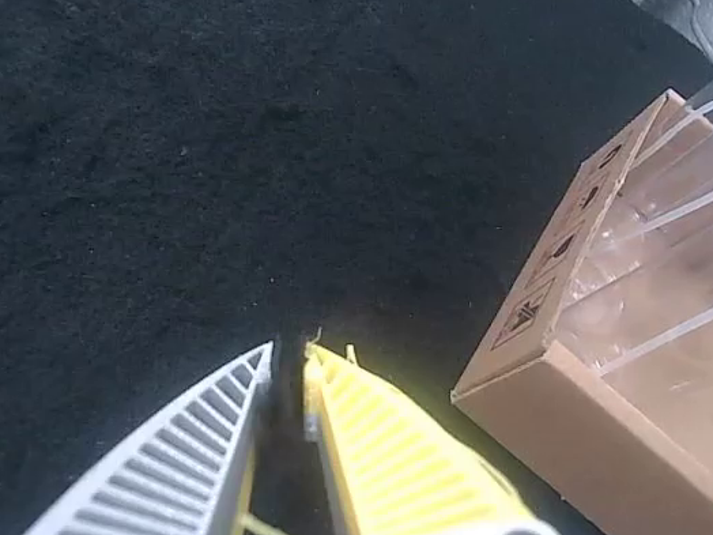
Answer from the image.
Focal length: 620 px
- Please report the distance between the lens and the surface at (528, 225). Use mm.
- Looks like 257 millimetres.
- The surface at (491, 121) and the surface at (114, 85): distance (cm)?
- The distance is about 15.8 centimetres.
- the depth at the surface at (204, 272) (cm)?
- 19.4 centimetres or so.
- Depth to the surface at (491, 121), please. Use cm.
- I'd say 27.7 centimetres.
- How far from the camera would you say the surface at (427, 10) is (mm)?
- Roughly 296 millimetres from the viewpoint.
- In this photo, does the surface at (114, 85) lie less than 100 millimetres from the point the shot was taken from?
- No.
